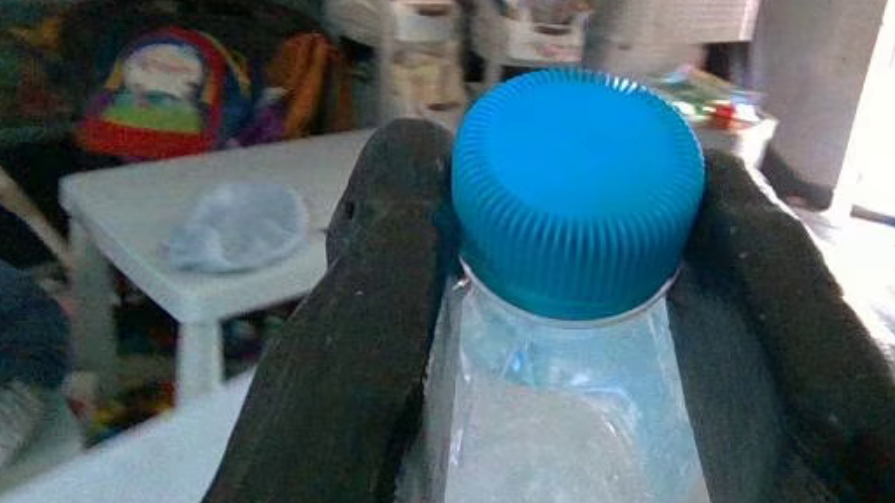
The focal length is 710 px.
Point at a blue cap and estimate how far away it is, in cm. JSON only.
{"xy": [578, 172], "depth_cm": 8.0}
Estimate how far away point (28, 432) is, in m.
0.82
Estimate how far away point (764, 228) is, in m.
0.07
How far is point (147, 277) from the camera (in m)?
0.92
